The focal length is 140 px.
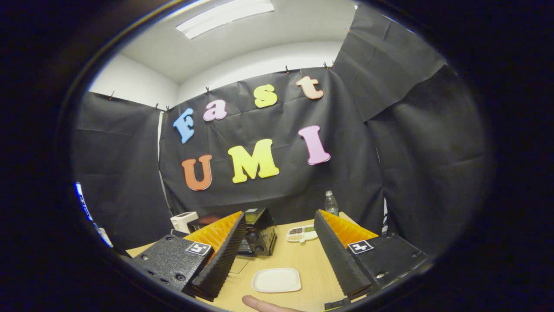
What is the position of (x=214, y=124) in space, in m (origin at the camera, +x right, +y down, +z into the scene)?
(-0.541, -0.336, 1.076)

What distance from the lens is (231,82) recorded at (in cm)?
119.7

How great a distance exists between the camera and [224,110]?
108.3 centimetres

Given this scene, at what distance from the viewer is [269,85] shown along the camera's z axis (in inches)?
42.91

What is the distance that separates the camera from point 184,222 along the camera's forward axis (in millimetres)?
660

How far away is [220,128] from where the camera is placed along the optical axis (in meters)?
1.063

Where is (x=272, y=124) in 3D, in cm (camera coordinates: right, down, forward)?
(-4.4, -30.0, 103.5)

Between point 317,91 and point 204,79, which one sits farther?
point 204,79

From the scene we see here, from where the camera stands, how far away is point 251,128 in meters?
1.044

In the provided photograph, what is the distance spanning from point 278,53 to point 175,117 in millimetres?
1582

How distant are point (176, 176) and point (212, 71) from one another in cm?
175.0

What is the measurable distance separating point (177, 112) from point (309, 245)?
5.564ft

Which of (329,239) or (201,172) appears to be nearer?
(329,239)

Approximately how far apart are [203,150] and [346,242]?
1189 mm

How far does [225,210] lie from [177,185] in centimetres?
54.4

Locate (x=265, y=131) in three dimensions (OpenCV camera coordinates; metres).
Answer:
(-0.096, -0.229, 1.031)

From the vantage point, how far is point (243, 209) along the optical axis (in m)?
0.914

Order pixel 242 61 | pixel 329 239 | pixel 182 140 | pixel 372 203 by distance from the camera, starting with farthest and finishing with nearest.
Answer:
1. pixel 242 61
2. pixel 182 140
3. pixel 372 203
4. pixel 329 239

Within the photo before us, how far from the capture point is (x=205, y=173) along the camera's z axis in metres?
1.003

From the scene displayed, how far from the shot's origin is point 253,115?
3.482 ft

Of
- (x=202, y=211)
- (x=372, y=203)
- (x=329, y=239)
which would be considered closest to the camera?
(x=329, y=239)

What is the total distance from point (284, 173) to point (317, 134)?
394mm
